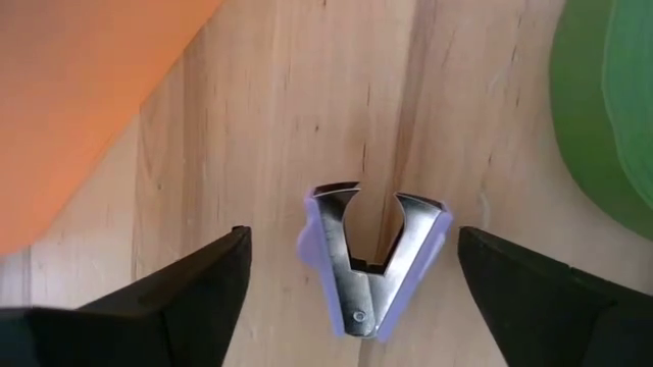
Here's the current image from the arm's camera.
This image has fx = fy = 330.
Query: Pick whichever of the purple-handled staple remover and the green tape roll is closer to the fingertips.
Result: The purple-handled staple remover.
